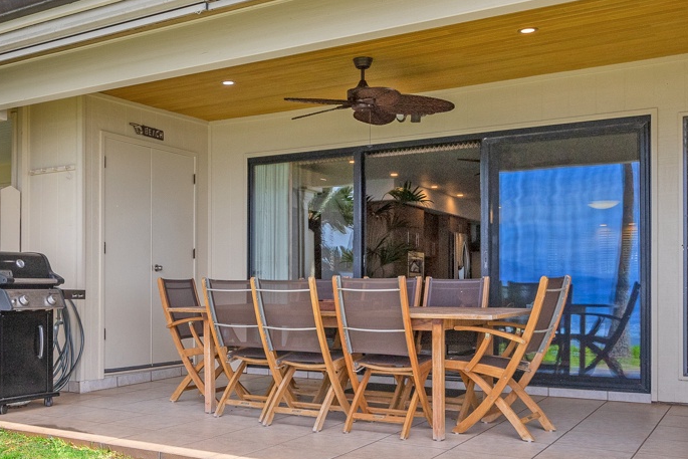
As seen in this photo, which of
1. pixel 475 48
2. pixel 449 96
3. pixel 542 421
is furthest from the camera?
pixel 449 96

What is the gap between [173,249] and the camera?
6.94 metres

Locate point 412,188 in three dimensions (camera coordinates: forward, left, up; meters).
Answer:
(6.88, -0.59, 0.37)

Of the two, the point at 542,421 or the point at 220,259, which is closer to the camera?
the point at 542,421

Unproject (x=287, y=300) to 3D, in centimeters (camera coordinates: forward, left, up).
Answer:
(454, 35, -43)

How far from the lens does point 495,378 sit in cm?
425

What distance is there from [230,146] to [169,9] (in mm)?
3162

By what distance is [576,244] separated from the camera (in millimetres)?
5872

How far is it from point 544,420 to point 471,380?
447 mm

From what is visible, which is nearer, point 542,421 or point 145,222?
point 542,421

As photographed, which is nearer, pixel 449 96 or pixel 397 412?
pixel 397 412

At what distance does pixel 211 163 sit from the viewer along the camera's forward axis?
24.4ft

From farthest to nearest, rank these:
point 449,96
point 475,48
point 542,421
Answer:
point 449,96 → point 475,48 → point 542,421

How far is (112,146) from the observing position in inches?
248

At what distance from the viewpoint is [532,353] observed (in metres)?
4.51

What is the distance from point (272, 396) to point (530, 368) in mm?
1521

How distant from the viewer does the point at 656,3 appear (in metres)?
4.46

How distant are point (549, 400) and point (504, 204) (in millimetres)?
1529

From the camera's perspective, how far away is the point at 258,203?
7.23 m

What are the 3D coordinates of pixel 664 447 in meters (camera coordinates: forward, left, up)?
(4.01, -1.61, -1.10)

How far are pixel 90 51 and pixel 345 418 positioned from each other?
2968mm

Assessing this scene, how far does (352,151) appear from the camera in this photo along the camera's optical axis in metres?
6.70

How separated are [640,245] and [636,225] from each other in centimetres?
15
